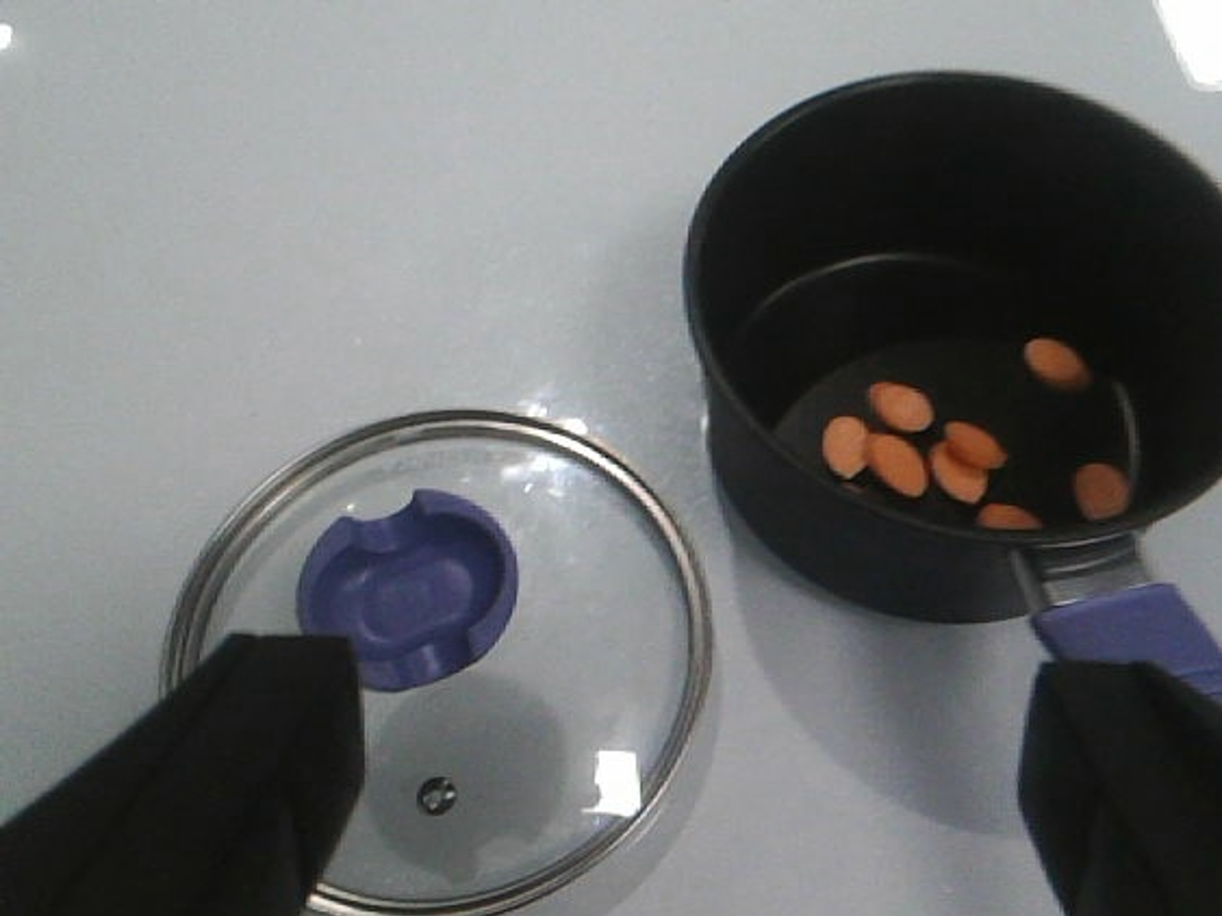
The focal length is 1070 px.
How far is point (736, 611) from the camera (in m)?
0.357
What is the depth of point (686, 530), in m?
0.370
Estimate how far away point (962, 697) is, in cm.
34.2
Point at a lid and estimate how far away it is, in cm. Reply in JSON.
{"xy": [513, 587], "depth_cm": 30.0}
